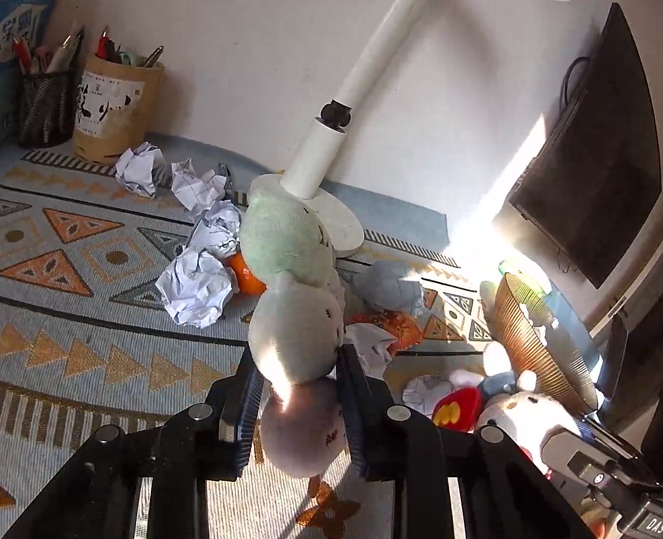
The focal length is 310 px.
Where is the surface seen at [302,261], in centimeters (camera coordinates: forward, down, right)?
(11.1, -0.3, -1.0)

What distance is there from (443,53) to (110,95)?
44.8 cm

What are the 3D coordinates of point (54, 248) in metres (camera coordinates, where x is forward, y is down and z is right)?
(0.171, -0.017, -0.212)

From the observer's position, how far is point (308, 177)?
38.0 centimetres

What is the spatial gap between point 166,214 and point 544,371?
17.40 inches

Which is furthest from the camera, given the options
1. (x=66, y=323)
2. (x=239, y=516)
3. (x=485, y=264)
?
(x=485, y=264)

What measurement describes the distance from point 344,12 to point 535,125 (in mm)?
447

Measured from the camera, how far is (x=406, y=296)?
0.921 feet

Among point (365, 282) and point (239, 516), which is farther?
point (365, 282)

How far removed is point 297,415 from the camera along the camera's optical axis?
0.093 m

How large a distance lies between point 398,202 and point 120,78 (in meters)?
0.466

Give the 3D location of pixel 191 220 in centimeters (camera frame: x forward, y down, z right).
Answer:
(28.0, -4.9, -13.5)

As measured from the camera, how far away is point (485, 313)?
47.6 cm

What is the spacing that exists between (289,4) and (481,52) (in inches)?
12.21

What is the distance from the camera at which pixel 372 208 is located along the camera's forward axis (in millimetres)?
508

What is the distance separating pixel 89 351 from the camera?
14.2 cm

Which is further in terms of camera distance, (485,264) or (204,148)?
(485,264)

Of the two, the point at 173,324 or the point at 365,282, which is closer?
the point at 173,324

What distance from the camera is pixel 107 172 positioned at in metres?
0.265

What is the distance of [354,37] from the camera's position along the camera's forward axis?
0.334 m

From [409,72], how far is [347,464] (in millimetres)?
476

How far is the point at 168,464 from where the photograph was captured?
5.1cm

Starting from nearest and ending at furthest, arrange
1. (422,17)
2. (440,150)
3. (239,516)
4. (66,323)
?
(239,516)
(66,323)
(422,17)
(440,150)
